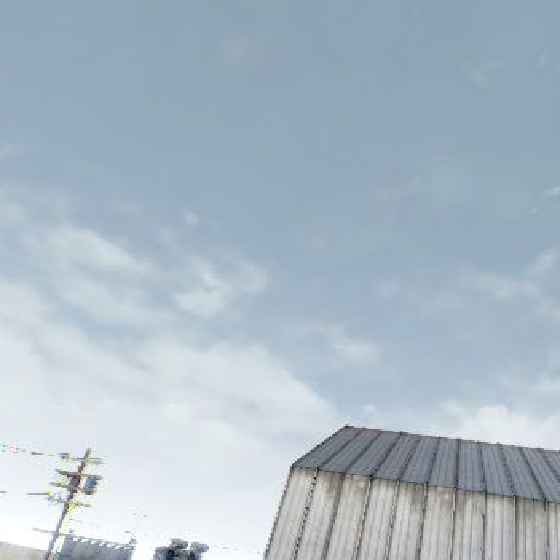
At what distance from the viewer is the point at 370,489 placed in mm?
24510

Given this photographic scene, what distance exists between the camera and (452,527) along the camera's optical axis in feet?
72.1

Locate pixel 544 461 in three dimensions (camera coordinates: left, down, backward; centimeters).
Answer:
(-1711, 1190, -2950)

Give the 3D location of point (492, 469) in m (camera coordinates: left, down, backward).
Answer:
(-12.45, 11.29, -27.14)

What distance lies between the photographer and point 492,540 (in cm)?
2118

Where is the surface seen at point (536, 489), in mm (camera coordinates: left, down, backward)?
(-13397, 11023, -23687)

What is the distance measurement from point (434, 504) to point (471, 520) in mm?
1886

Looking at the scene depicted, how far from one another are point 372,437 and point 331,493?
414 inches

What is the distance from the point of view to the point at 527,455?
31.0m

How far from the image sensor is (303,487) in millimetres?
25488

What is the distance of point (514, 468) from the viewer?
2767 cm

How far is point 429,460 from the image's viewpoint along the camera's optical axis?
2885cm

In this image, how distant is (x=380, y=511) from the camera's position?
77.2ft

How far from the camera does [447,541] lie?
21.6 meters
